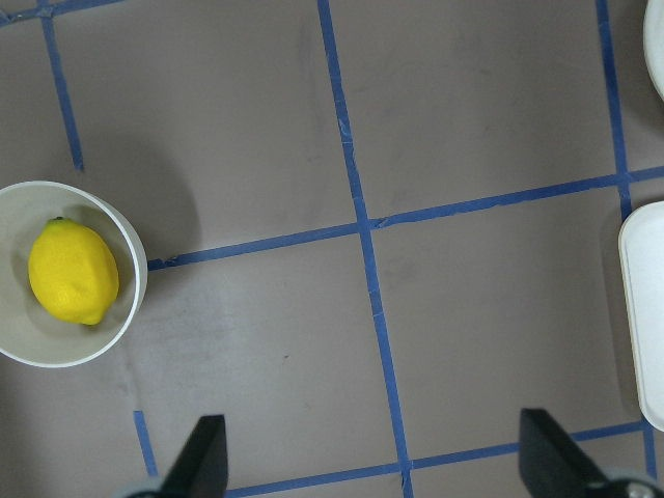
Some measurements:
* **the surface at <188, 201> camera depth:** 17.4 inches.
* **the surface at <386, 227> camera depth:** 17.4 inches.
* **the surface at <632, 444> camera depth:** 18.3 inches.
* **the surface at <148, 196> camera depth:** 17.3 inches.
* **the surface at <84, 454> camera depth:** 18.7 inches.
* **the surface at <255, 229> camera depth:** 17.5 inches.
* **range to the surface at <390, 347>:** 18.0 inches.
